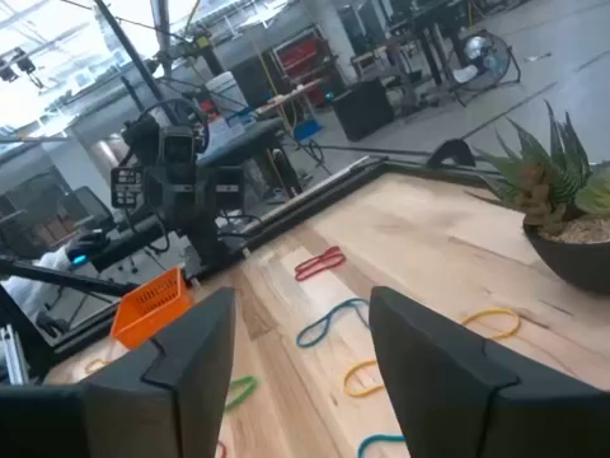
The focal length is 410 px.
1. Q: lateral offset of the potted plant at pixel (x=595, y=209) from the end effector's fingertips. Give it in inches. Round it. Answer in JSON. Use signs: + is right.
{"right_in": 8}
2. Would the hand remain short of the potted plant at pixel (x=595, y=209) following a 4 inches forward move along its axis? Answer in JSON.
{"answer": true}
